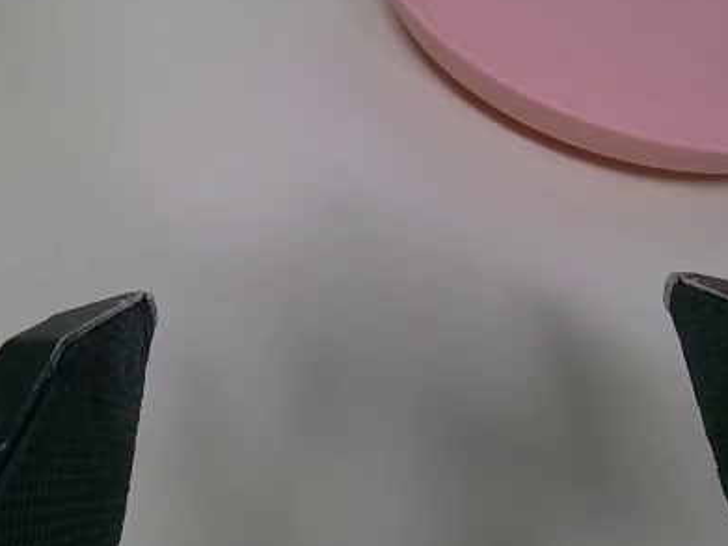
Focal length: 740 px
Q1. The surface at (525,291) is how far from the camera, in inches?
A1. 7.8 in.

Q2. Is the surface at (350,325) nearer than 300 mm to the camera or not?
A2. Yes.

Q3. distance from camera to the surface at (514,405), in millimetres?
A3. 171 mm.

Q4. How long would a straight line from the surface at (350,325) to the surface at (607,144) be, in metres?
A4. 0.098 m.

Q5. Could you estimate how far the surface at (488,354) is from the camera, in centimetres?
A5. 18.2 cm.

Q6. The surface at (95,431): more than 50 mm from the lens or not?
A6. Yes.

